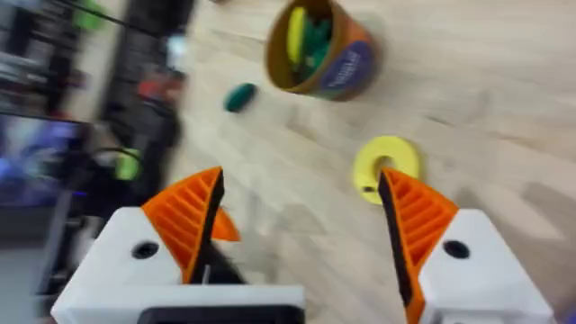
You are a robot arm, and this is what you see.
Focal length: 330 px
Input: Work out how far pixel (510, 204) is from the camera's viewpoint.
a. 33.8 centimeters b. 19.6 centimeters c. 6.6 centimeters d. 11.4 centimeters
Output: a
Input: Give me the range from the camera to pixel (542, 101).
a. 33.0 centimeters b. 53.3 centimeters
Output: a
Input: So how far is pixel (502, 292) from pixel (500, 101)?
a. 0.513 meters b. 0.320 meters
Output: b
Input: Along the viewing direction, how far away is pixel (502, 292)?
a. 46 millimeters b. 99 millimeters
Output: b
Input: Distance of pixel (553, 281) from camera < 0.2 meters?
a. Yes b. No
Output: b
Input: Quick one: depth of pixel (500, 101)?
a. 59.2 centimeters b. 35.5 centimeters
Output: b
